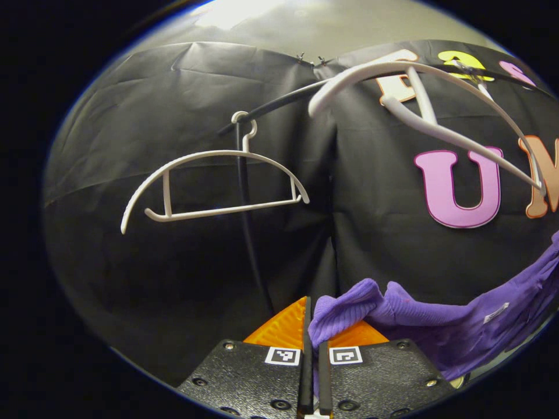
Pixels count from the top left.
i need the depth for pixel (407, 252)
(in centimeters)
It's about 48.5 cm away.
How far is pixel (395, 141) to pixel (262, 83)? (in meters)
Around 0.523 m.
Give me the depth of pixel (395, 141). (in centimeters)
The camera is 51.2 cm from pixel (395, 141).
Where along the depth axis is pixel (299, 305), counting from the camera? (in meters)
Its depth is about 0.116 m.
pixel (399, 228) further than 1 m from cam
no
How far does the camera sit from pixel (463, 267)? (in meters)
About 0.326 m.
